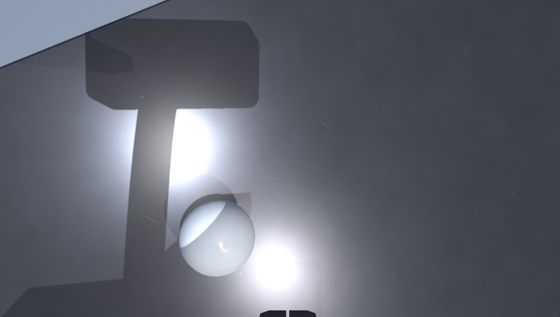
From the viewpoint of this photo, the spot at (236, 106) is twenty-nine centimetres away.
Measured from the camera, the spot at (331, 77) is thirty-one centimetres away.
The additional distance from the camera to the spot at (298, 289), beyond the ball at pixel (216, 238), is eight centimetres.
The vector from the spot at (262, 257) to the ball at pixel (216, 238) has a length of eight centimetres.
